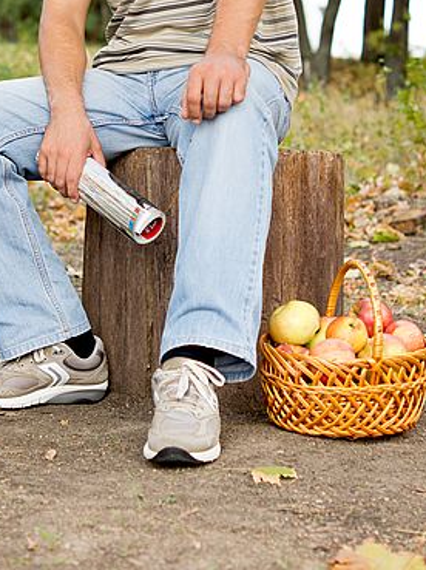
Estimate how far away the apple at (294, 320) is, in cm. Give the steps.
Opposite edges: (268, 323), (320, 323)
True span ≈ 11.8 cm
Span in pixels = 320 − 268 = 52 px
Focal length ≈ 1380 px
Depth = focal length × true span / span in pixels = 1380 × 11.8 / 52 = 313.2 cm
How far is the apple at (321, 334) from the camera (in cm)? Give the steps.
Opposite edges: (327, 315), (309, 352)
True span ≈ 9.2 cm
Span in pixels = √((327 − 309)² + (352 − 315)²) = 41 px
Depth = focal length × true span / span in pixels = 1380 × 9.2 / 41 = 309.7 cm
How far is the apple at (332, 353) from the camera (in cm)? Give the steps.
Opposite edges: (309, 350), (356, 358)
True span ≈ 10.6 cm
Span in pixels = √((356 − 309)² + (358 − 350)²) = 48 px
Depth = focal length × true span / span in pixels = 1380 × 10.6 / 48 = 304.8 cm
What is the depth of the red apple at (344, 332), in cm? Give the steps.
Opposite edges: (328, 324), (367, 344)
True span ≈ 9.7 cm
Span in pixels = √((367 − 328)² + (344 − 324)²) = 44 px
Depth = focal length × true span / span in pixels = 1380 × 9.7 / 44 = 304.2 cm
